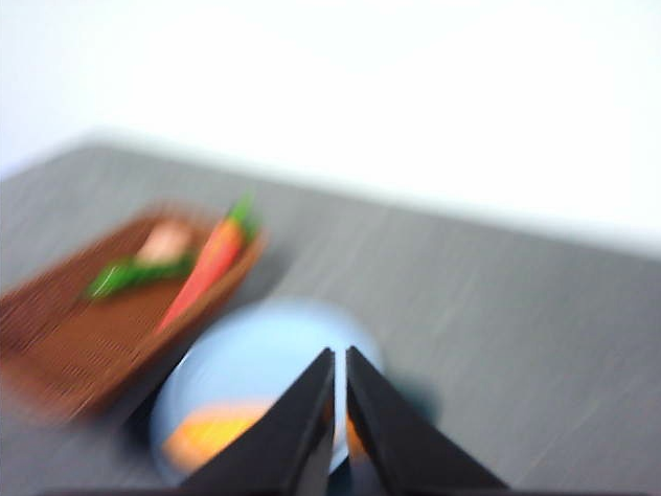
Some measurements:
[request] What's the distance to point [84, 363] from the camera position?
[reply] The depth is 48.7 cm.
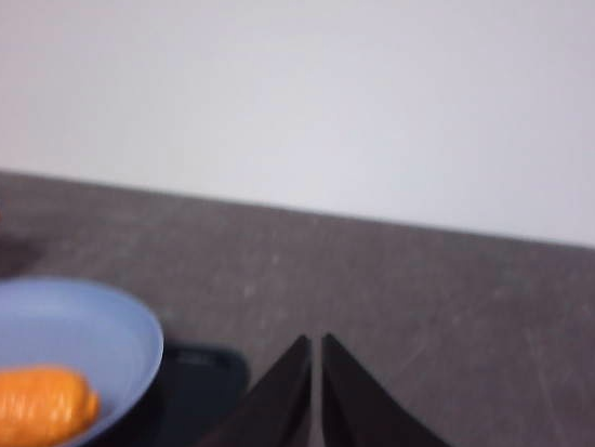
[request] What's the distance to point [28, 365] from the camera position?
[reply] The depth is 35.1 cm.
